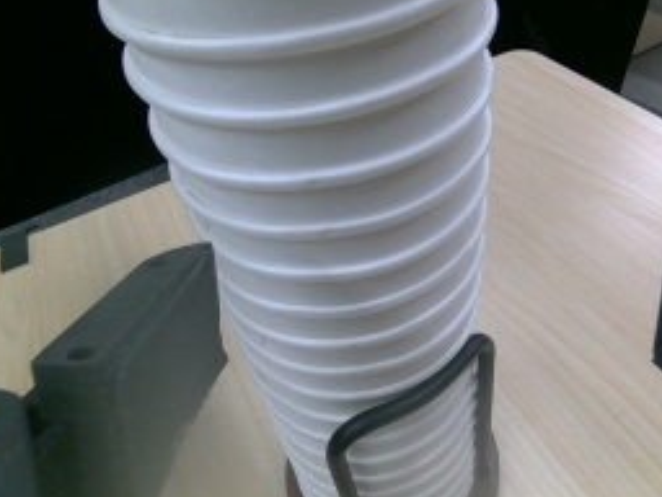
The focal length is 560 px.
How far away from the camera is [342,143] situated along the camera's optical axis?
0.373 ft

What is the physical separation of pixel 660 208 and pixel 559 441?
20.6cm

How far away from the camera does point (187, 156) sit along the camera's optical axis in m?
0.125

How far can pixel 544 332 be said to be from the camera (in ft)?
1.097

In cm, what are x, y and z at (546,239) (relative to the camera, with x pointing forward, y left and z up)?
(38.7, -15.4, 0.6)

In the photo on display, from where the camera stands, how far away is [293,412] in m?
0.193

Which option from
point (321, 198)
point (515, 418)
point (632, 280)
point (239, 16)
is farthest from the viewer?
point (632, 280)

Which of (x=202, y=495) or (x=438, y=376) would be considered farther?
(x=202, y=495)

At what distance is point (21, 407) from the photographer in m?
0.066

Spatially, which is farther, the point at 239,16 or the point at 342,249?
the point at 342,249

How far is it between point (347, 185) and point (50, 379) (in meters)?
0.069

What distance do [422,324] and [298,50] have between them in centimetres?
8.7

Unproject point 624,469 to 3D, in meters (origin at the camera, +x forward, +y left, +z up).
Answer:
(0.269, -0.147, -0.111)

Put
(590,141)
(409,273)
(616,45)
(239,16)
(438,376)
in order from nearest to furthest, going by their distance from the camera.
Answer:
(239,16) < (409,273) < (438,376) < (590,141) < (616,45)

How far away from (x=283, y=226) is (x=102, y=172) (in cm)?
136.6

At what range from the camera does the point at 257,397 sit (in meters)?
0.341

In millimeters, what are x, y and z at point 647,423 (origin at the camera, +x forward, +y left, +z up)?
(283, -168, -93)

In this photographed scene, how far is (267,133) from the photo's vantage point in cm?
11.3

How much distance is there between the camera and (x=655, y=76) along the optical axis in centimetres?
164.0

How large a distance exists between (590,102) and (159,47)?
1.598ft

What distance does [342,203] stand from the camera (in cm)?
12.3

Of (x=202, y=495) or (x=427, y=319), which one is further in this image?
(x=202, y=495)

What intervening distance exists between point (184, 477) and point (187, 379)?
257mm
